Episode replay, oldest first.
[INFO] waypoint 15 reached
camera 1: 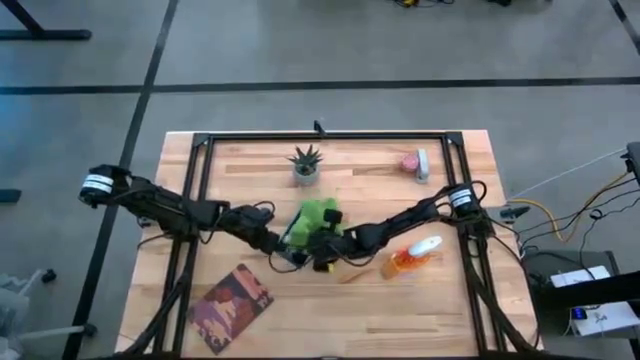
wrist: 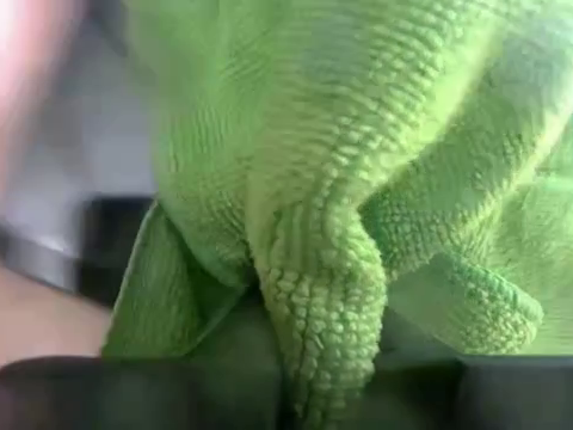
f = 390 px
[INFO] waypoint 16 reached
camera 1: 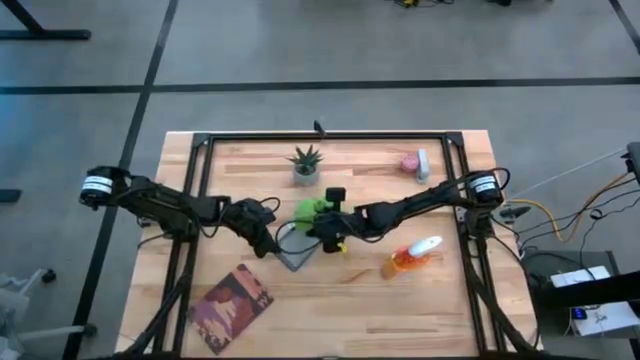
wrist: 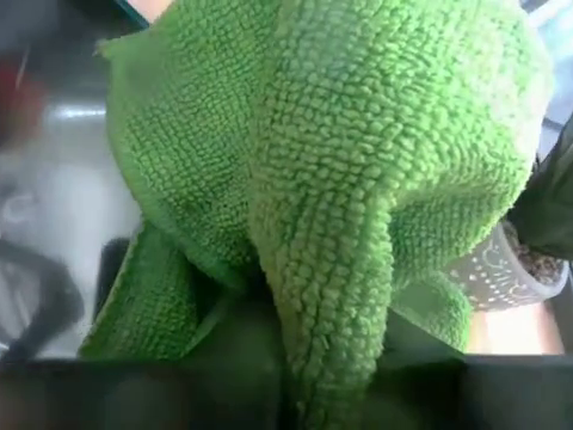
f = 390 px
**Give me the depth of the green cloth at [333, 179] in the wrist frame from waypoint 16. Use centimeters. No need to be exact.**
7 centimetres

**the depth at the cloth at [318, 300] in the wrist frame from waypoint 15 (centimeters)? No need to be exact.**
6 centimetres

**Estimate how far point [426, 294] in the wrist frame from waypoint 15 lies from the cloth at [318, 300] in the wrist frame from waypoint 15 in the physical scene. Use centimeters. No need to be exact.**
5 centimetres

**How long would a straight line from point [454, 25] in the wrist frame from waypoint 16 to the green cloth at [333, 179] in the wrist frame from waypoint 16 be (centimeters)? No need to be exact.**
4 centimetres

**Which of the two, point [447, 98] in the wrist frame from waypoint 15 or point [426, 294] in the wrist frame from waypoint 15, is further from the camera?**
point [426, 294] in the wrist frame from waypoint 15

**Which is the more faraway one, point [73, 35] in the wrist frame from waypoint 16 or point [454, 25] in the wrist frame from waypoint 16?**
point [73, 35] in the wrist frame from waypoint 16

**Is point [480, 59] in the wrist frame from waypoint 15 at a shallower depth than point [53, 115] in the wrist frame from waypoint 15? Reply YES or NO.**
YES

